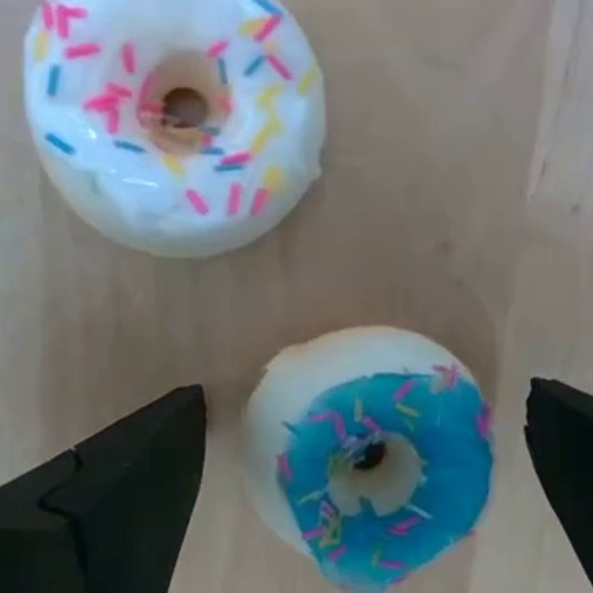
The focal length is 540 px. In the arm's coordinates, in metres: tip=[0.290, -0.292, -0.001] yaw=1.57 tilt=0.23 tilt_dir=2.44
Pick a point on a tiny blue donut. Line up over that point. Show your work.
Tiny blue donut: pixel (369, 457)
Going straight down, the gripper lands at: (361, 394)
Gap right in the image ≈ -0.001 m
Gap up in the image ≈ -0.009 m
Image right, in the arm's axes = (cos(yaw), sin(yaw)) = (cos(1.57), sin(1.57)) = (0.001, 1.000)
Image up, in the arm's axes = (-sin(yaw), cos(yaw)) = (-1.000, 0.001)
Move = gap right · image right + gap up · image up = -0.001 · (0.001, 1.000) + (-0.009) · (-1.000, 0.001) = (0.009, -0.001) m
New position = tip + move = (0.290, -0.292) + (0.009, -0.001) = (0.299, -0.293) m
Length of the move = √(0.009² + (-0.001)²) = 0.009 m
Lined up before moving (within 0.02 m)? 0.009 < 0.02, so yes
